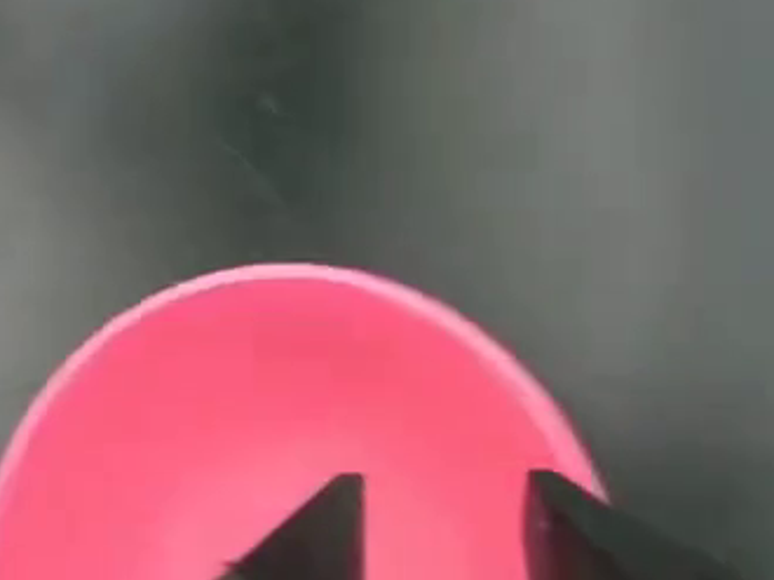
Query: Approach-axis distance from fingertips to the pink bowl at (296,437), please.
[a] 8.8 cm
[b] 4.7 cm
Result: [a]
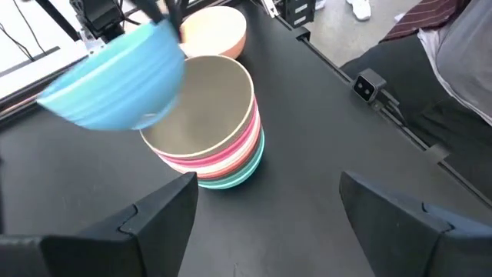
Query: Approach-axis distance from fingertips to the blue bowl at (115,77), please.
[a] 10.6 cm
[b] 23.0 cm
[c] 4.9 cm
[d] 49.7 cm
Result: [a]
